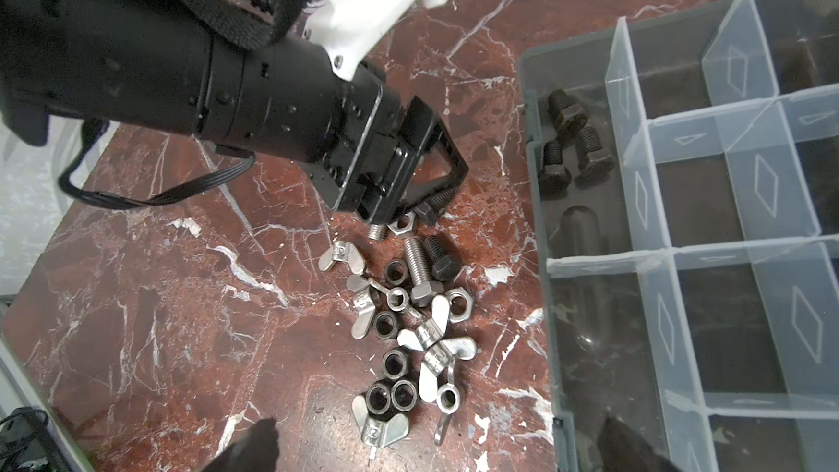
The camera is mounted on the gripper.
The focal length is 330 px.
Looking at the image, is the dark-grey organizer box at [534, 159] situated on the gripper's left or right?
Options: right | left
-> right
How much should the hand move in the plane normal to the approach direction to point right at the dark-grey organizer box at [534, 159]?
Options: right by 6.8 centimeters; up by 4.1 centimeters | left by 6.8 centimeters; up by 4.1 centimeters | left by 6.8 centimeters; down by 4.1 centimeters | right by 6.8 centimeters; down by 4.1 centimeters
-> right by 6.8 centimeters; up by 4.1 centimeters
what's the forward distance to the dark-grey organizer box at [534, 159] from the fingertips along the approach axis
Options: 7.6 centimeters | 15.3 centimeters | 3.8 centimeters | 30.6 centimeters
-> 15.3 centimeters
